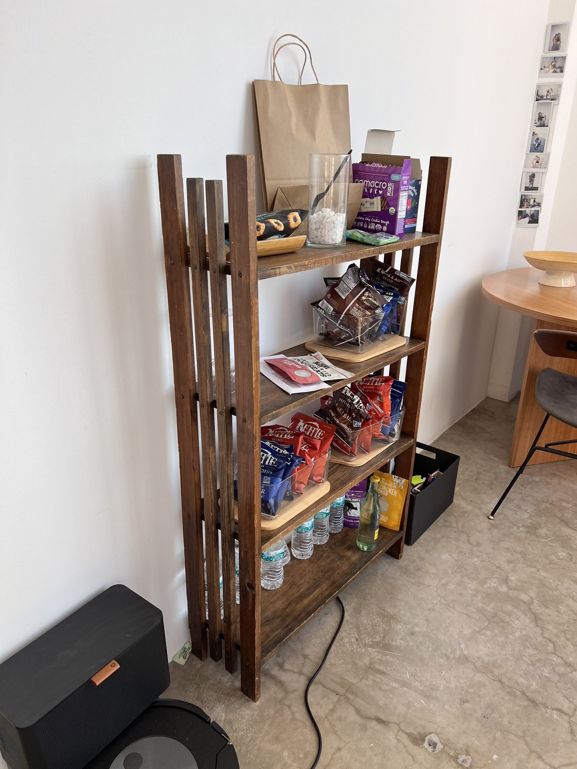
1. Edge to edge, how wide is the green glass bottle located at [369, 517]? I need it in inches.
about 2.6 in
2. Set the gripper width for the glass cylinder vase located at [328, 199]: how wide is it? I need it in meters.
about 0.096 m
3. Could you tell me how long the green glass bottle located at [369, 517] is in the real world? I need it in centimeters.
about 23.5 cm
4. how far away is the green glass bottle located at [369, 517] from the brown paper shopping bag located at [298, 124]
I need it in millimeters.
about 1192 mm
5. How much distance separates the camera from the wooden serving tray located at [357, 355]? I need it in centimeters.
about 212.1 cm
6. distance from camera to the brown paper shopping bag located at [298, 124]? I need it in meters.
about 1.945 m
